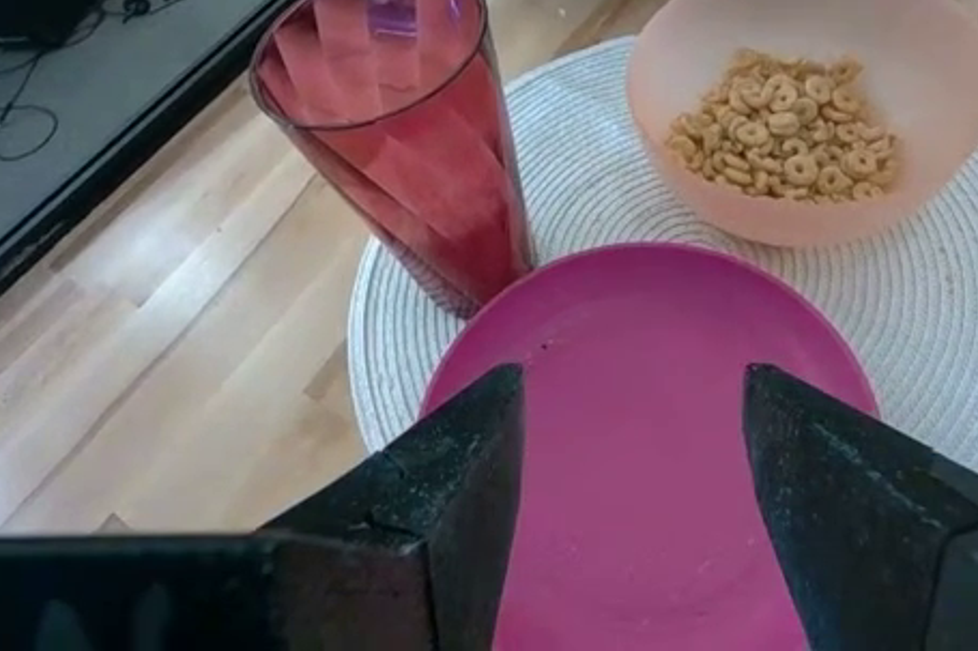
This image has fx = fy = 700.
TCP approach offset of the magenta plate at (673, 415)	7.0 inches
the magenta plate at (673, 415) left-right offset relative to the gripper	right by 1.4 inches
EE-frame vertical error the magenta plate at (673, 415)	down by 4.5 inches
